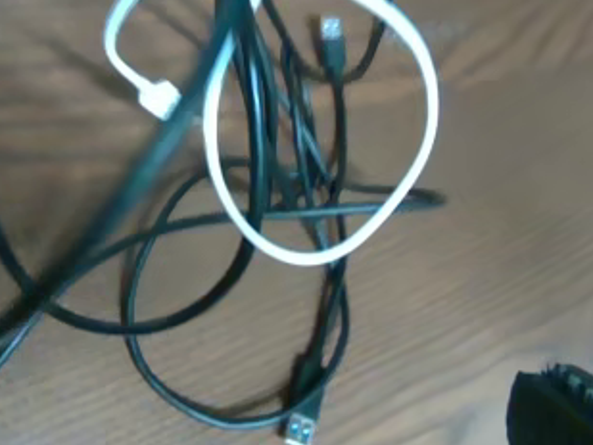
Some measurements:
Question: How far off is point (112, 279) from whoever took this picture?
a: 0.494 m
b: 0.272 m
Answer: b

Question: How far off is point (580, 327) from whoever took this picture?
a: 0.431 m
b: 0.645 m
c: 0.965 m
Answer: a

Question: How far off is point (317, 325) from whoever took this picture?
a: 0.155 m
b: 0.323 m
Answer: b

